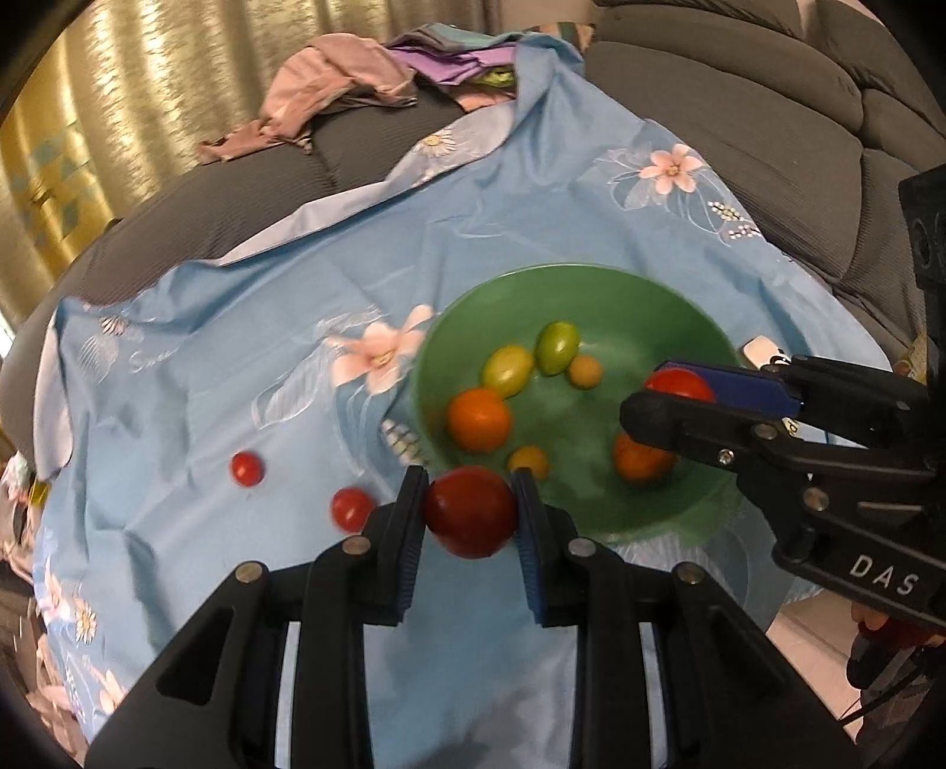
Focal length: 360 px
Input: How far is the red tomato near <467, 506> from where the picture was taken?
[A] 62 millimetres [B] 99 millimetres
Output: B
Input: I'd like to know the distance between the round tomato near <671, 380> and the red tomato near <467, 506>.
[A] 78 millimetres [B] 37 millimetres
Output: A
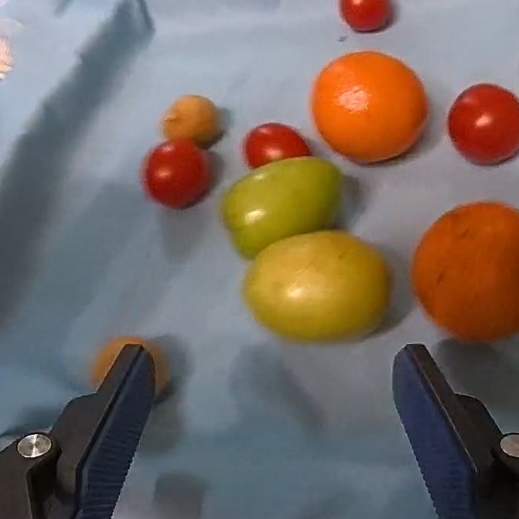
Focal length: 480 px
Input: How far is the larger orange near <368, 101> from where the picture was taken?
[A] 165 millimetres [B] 436 millimetres [C] 268 millimetres
Output: A
